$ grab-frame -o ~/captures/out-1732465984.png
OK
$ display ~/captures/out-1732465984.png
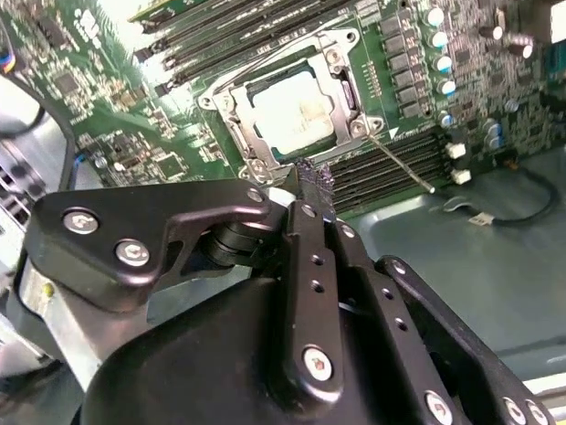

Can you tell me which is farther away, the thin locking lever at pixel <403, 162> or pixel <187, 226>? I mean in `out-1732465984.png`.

the thin locking lever at pixel <403, 162>

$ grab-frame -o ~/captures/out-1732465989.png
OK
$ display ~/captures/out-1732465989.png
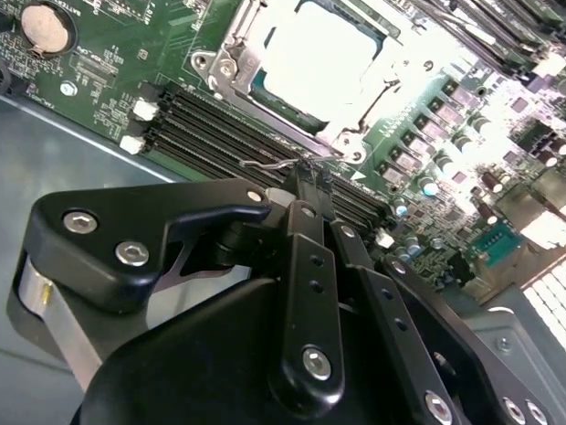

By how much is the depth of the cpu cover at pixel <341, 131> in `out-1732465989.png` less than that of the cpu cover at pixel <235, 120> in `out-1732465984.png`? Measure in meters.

0.041 m

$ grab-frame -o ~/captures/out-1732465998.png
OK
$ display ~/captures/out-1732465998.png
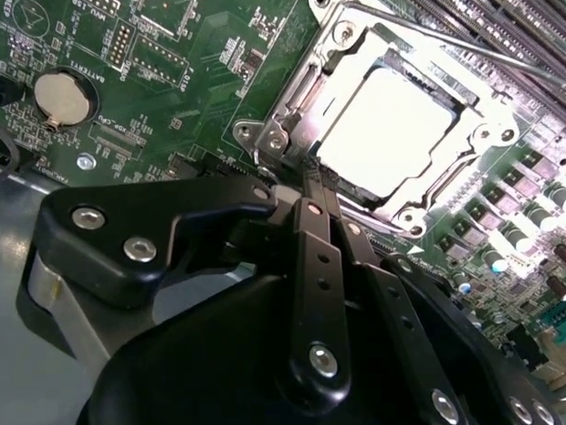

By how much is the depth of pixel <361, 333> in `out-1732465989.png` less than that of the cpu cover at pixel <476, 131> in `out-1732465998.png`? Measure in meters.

0.057 m

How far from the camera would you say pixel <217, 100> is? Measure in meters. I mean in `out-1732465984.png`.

about 0.220 m

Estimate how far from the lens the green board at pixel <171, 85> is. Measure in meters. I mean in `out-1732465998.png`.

about 0.138 m

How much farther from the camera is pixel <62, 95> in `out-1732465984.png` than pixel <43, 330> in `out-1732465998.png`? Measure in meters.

0.143 m

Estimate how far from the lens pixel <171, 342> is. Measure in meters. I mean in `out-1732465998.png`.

about 0.063 m

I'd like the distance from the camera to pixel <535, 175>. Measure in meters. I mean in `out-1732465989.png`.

about 0.205 m

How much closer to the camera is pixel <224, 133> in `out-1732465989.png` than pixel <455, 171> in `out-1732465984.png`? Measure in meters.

0.047 m

